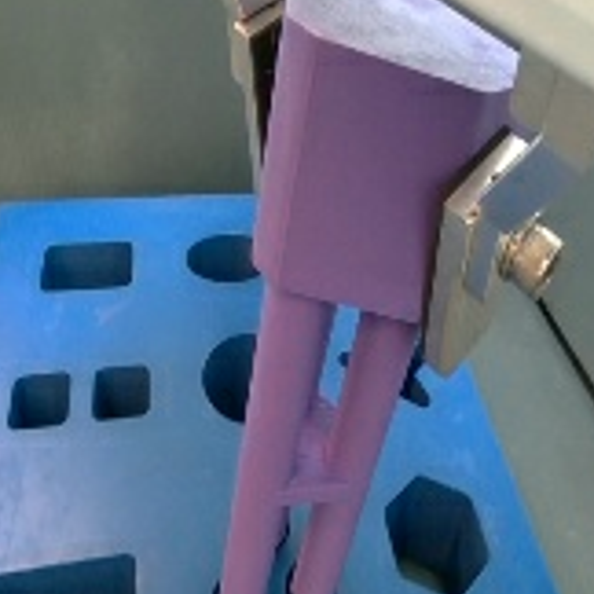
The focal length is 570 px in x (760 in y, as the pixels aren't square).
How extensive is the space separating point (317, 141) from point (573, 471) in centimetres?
26.6

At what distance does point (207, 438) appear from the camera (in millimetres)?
241

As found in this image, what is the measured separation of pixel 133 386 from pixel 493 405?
204 millimetres

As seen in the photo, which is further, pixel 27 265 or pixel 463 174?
pixel 27 265

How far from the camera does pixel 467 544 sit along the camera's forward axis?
237mm

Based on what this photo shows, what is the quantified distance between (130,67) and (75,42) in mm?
32

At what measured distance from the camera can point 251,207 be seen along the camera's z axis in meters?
0.340

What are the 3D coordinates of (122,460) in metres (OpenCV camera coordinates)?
(-0.070, 0.049, 0.231)

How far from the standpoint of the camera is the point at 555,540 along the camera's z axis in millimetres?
281

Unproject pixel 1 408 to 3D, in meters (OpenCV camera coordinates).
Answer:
(-0.121, 0.035, 0.241)

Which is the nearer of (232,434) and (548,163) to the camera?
(548,163)

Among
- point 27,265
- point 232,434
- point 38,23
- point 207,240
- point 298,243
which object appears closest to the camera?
point 298,243

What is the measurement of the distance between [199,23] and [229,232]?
0.384ft

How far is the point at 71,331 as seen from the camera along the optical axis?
270 millimetres

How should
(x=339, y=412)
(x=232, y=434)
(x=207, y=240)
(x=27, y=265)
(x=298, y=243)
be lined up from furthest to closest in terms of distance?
(x=207, y=240) > (x=27, y=265) > (x=232, y=434) > (x=339, y=412) > (x=298, y=243)

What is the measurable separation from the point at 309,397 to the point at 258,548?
0.046 m

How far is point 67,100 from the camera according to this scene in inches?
14.68

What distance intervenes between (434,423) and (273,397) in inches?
5.17

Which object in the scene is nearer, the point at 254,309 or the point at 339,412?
the point at 339,412

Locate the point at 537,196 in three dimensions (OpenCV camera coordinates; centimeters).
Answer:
(4.2, -1.3, 9.8)

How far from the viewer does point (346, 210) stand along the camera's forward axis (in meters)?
0.119

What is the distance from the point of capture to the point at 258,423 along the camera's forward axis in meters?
0.151

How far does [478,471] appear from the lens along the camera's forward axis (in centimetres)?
24.1
